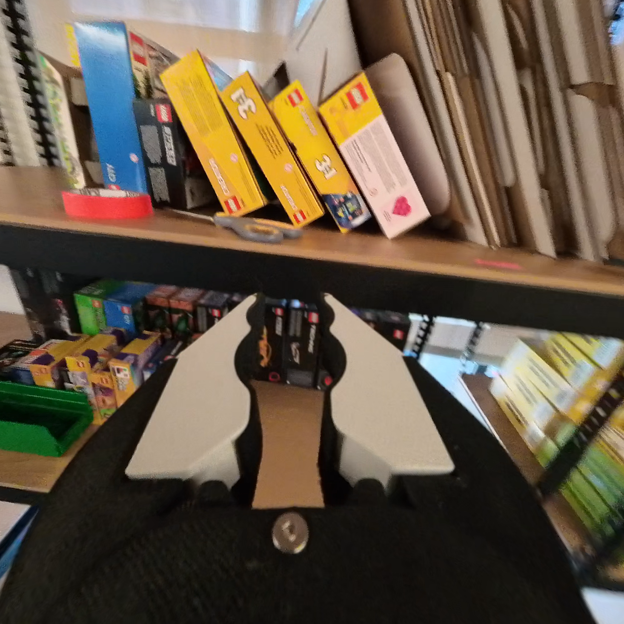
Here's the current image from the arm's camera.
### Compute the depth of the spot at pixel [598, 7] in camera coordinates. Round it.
11 inches.

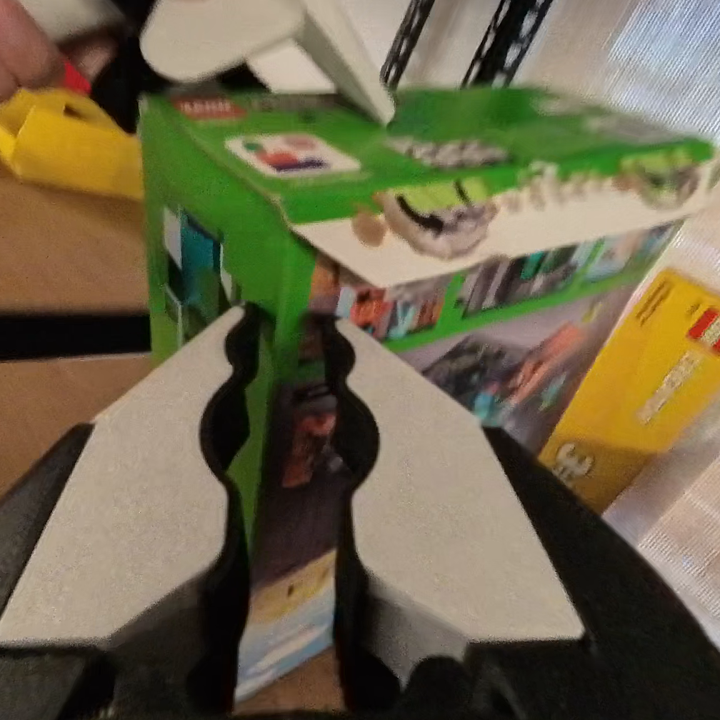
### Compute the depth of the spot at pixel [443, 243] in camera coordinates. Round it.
6 inches.

